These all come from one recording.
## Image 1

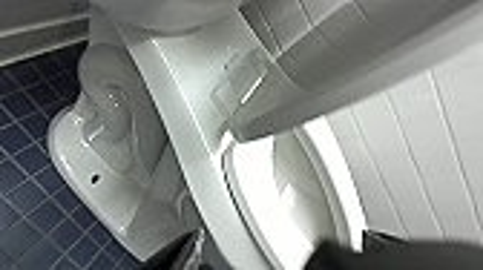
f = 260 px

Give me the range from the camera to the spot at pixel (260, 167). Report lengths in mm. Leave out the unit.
315
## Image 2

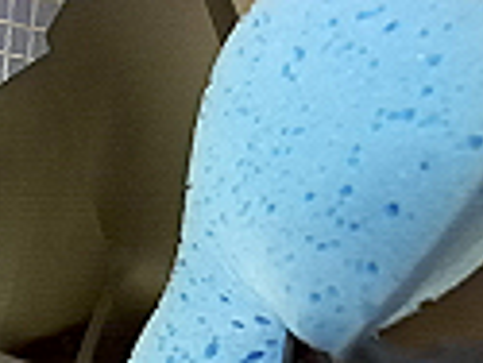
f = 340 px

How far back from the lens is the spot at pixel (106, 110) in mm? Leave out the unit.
233
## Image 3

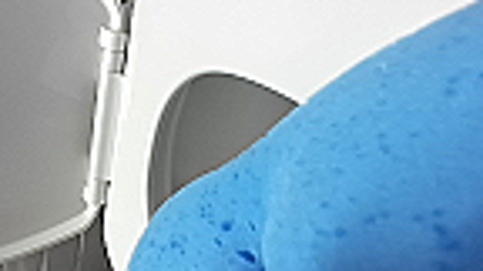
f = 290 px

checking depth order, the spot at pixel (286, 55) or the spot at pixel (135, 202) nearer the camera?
spot at pixel (286, 55)
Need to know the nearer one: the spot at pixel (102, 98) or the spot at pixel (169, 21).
spot at pixel (169, 21)
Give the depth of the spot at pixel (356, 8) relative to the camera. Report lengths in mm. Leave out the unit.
153
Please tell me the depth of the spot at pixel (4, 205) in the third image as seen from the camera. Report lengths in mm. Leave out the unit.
317
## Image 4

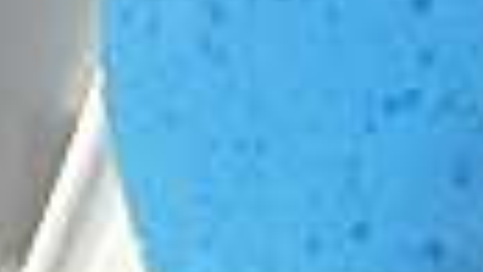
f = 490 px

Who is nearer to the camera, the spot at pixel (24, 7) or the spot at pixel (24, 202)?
spot at pixel (24, 7)
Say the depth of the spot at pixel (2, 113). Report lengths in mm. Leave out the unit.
220
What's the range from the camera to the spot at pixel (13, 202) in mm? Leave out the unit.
241
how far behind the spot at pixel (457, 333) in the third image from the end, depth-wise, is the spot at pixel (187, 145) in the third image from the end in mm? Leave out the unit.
54
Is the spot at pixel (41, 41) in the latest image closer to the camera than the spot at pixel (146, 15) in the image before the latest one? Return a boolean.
True
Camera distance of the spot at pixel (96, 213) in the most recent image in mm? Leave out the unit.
234
